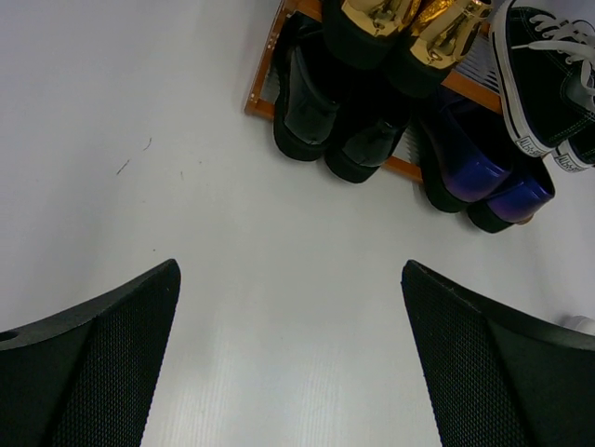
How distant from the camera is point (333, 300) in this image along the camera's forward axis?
0.453m

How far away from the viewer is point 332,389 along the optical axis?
1.375 ft

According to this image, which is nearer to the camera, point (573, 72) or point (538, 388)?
point (538, 388)

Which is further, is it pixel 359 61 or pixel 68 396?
pixel 359 61

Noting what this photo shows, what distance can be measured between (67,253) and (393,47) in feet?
1.218

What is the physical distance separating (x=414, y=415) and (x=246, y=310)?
24.6 centimetres

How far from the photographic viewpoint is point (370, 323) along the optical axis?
0.462 meters

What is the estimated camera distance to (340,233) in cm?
48.5

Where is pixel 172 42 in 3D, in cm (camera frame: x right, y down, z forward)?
(-16.6, -24.1, 47.6)

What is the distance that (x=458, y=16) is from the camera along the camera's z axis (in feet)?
0.998

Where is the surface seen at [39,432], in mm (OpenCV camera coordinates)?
(-51, 41, 71)

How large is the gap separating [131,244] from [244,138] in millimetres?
191

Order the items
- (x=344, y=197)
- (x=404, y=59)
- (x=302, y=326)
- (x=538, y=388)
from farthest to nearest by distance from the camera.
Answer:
(x=344, y=197), (x=302, y=326), (x=404, y=59), (x=538, y=388)

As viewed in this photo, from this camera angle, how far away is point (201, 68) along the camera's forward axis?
480 mm

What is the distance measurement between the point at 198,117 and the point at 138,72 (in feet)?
0.292

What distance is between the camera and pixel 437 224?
55.1 cm

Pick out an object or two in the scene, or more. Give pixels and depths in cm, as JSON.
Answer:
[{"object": "white table", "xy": [290, 279], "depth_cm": 43.9}]

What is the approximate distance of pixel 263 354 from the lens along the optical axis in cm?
40.3
